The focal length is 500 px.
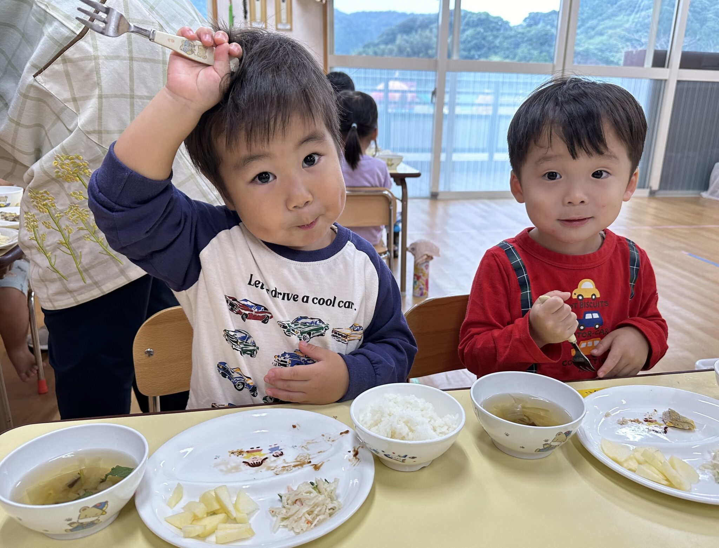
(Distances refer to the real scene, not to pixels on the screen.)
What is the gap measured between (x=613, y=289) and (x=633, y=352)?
0.58ft

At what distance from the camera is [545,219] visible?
1092 millimetres

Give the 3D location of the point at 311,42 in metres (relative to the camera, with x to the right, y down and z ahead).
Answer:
(-0.57, -2.79, 6.03)

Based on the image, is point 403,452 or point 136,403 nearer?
point 403,452

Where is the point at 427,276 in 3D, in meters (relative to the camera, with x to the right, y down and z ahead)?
(0.47, 0.02, 3.43)

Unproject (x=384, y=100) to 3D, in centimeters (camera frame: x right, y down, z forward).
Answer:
(32, -228, 656)

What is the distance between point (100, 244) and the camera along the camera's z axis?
114cm

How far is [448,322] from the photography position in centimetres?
117

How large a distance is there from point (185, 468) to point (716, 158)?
8.76m

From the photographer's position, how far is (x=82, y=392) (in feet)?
4.17

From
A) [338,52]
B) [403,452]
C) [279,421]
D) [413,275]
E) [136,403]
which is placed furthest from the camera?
[338,52]

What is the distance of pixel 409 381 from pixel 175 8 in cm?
116

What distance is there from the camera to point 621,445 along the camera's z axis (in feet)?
2.38

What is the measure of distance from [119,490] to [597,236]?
3.74 ft

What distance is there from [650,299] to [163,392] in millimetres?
1136

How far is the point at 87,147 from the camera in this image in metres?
1.06

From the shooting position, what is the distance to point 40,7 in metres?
1.02

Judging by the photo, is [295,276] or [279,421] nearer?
[279,421]

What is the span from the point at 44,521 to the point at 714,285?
4.41 m

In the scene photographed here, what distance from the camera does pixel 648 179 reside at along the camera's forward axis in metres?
7.36

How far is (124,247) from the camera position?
80cm

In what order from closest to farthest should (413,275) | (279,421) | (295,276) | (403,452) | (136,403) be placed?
(403,452) < (279,421) < (295,276) < (136,403) < (413,275)
